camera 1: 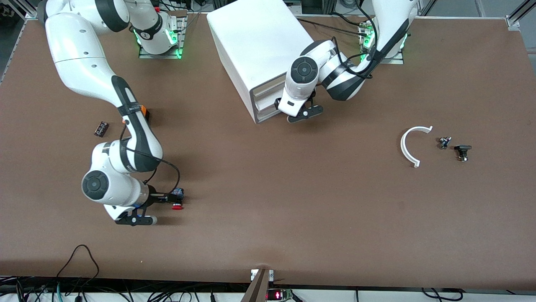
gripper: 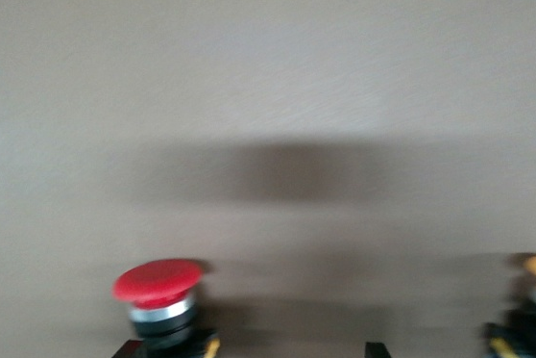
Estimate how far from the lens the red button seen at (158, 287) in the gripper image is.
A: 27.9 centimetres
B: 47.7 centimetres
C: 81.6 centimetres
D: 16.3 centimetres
D
